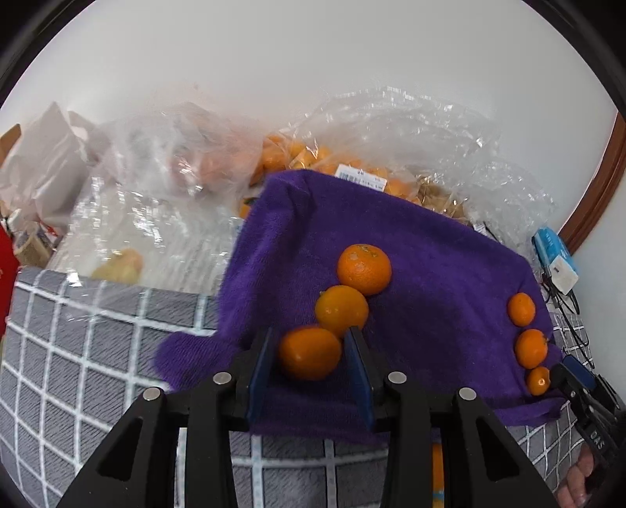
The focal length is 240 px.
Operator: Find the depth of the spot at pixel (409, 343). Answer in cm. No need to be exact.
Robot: 16 centimeters.
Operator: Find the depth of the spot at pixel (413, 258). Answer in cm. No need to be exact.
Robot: 22 centimeters.
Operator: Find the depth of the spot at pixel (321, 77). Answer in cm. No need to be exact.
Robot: 24 centimeters.
